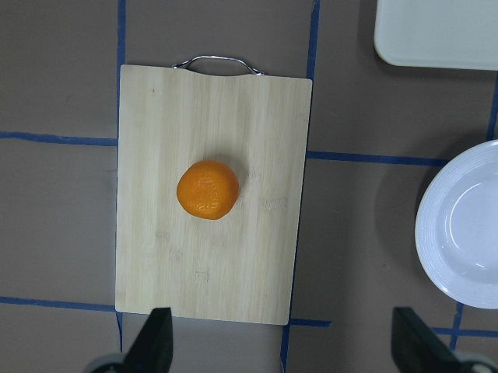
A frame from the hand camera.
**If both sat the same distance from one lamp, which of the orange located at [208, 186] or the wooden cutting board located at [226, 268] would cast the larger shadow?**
the wooden cutting board

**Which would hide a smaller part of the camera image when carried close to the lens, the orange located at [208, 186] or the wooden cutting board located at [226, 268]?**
the orange

